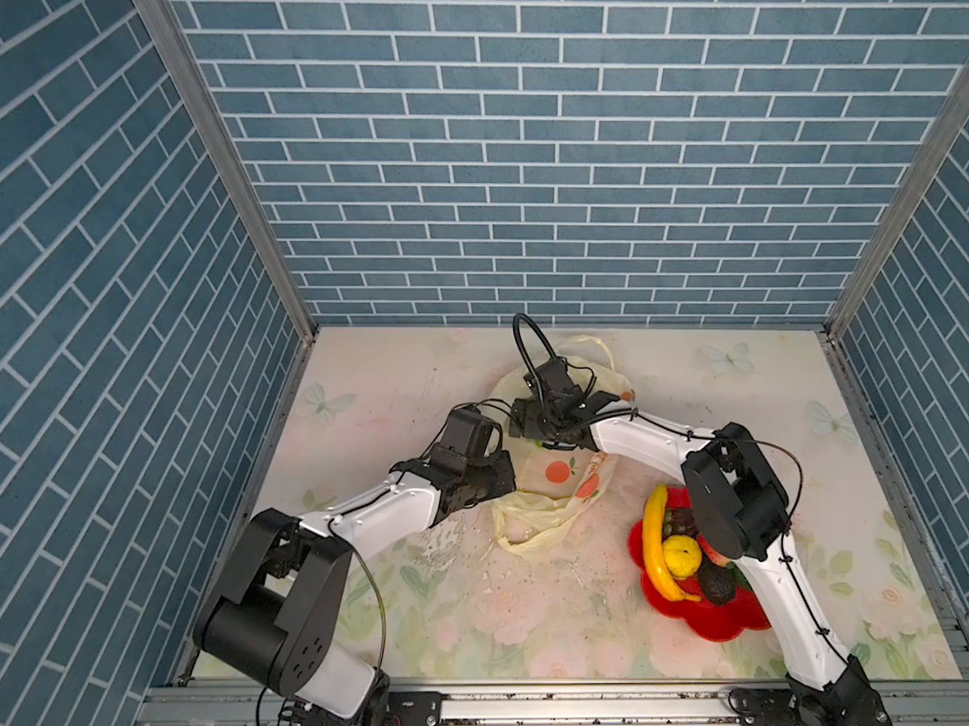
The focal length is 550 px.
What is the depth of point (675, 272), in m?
1.156
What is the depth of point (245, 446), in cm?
103.4
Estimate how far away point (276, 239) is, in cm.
108.6
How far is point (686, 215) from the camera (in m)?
1.054
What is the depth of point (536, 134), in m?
0.929
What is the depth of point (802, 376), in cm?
118.0
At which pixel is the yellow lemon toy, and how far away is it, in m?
(683, 555), 0.844 m
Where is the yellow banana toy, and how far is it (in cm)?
(653, 517), 87.2 cm
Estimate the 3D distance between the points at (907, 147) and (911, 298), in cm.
26.3
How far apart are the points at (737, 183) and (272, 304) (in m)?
0.942
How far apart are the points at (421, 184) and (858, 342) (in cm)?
96.5
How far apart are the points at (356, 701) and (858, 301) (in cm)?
117.4
